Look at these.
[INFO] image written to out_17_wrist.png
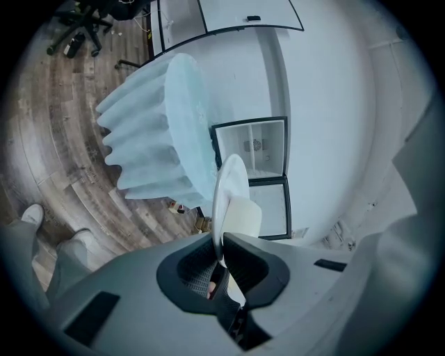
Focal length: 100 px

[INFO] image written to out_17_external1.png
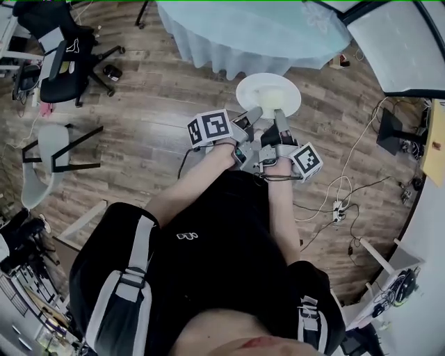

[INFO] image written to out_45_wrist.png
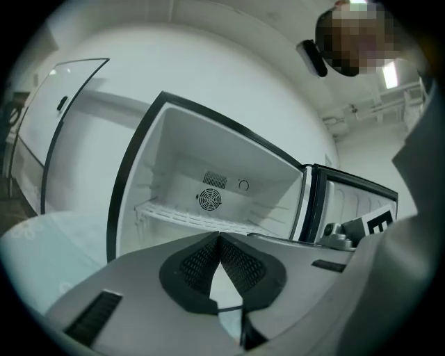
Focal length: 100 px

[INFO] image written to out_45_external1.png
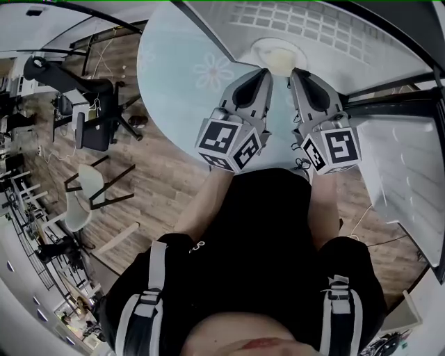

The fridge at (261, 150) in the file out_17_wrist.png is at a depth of 79.7 cm.
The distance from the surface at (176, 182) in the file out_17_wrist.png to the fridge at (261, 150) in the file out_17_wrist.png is 68.5 cm.
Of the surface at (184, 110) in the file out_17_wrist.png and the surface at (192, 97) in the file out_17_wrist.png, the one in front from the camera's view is the surface at (184, 110) in the file out_17_wrist.png.
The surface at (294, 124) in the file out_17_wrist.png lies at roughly 86.7 cm from the camera.
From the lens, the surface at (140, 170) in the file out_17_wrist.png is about 34.3 cm away.
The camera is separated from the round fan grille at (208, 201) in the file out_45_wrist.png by 36.0 cm.
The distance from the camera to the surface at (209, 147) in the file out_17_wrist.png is 57.3 cm.
